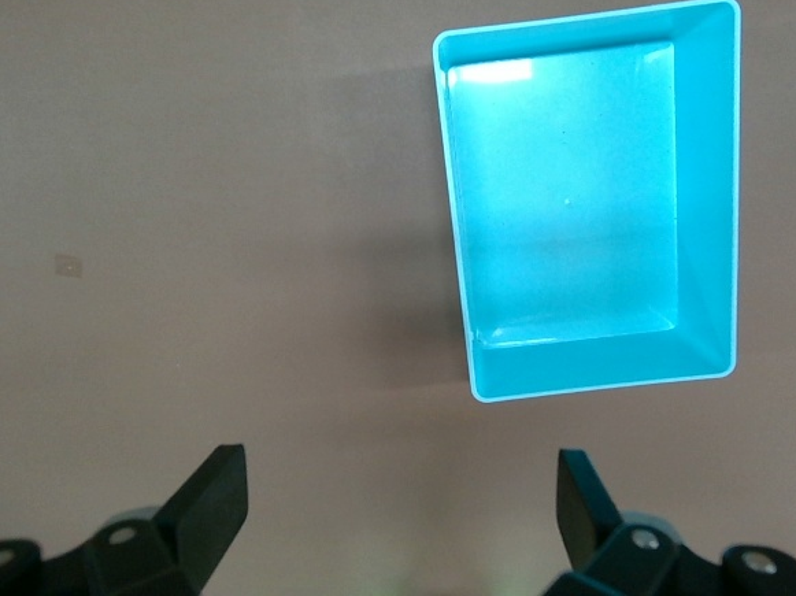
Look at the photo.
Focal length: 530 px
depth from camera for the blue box 519 millimetres
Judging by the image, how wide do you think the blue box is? 256 millimetres
